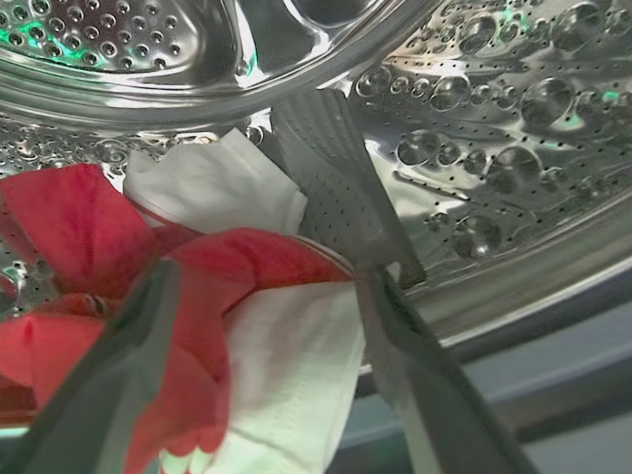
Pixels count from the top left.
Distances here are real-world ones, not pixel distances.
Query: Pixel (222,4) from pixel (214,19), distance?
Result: About 0.5 inches.
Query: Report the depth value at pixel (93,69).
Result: About 11.4 inches.
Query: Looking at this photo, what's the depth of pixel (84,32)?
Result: About 10.7 inches.
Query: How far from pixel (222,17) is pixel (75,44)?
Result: About 4.0 inches.
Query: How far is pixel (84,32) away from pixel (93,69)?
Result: About 1.0 inches.
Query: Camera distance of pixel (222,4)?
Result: About 11.0 inches.
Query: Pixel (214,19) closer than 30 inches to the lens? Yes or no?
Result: Yes.
